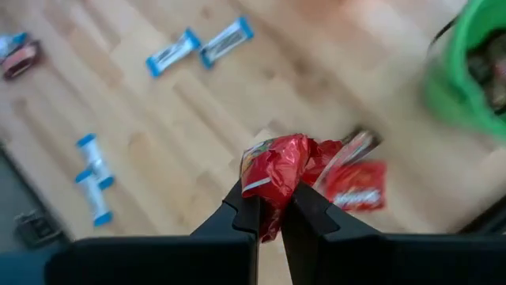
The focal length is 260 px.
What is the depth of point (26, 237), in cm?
40.8
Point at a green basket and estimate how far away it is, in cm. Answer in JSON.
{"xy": [455, 100], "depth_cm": 23.0}
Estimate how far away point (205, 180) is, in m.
0.405
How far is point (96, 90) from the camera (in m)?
0.449
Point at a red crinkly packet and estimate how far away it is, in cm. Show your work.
Position in the image: (274, 161)
Opposite edges: (241, 171), (292, 192)
Size in pixels = √((292 - 241)² + (192 - 171)²) = 55 px
Real size ≈ 1.9 cm
Distance from the camera = focal length × real size / size in pixels = 260 × 1.9 / 55 = 9.0 cm
